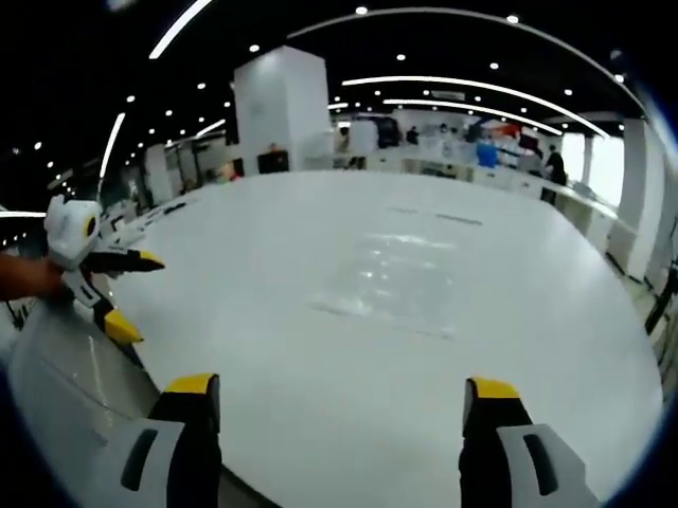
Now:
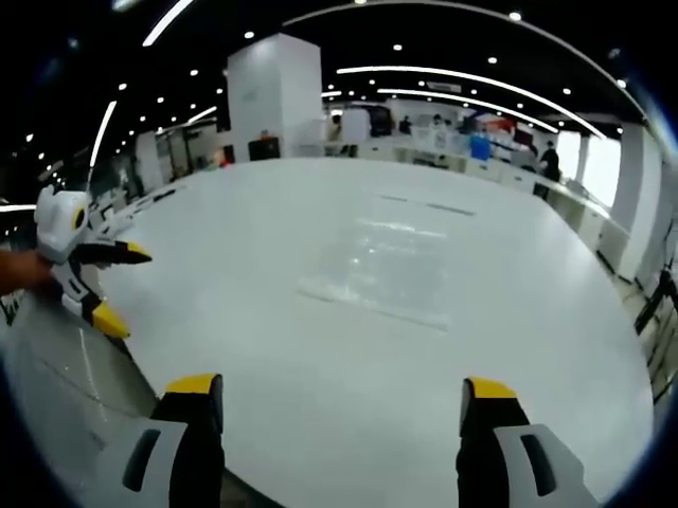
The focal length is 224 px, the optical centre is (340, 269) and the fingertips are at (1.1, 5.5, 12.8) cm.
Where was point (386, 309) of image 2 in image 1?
[395, 320]
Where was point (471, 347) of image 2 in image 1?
[477, 354]
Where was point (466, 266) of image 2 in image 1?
[475, 275]
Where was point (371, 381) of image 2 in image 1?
[378, 391]
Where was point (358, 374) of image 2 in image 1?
[365, 384]
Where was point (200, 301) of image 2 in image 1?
[211, 311]
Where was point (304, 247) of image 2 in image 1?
[314, 260]
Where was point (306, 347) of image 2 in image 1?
[315, 358]
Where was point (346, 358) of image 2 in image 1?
[355, 369]
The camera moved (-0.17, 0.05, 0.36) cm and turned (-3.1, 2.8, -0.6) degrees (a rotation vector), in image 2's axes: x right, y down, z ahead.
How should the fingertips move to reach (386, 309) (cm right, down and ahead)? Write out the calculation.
Match in image 1: (395, 320)
Lens distortion: small
Without the rotation = (395, 320) rotated by (3.1, -2.8, 0.6) degrees = (383, 307)
Parallax in x = 383 - 386 = -3 px, too small to triangulate
Estimated depth ≈ 23.3 cm
Right of the camera ≈ 5.0 cm
Down from the camera ≈ 4.3 cm
From the fingertips = (right, down, depth) - fingertips = (5.0, 4.3, 23.3) - (1.1, 5.5, 12.8) = (3.9, -1.2, 10.5) cm
Between the fingers? no
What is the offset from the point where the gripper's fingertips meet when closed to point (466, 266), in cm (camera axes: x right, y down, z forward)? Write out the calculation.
Match in image 1: (475, 275)
Lens distortion: too large to triangulate
Estimated depth ≈ 29.4 cm
Right of the camera ≈ 18.7 cm
Down from the camera ≈ -0.5 cm
From the fingertips = (right, down, depth) - fingertips = (18.7, -0.5, 29.4) - (1.1, 5.5, 12.8) = (17.6, -6.0, 16.6) cm
Between the fingers? no
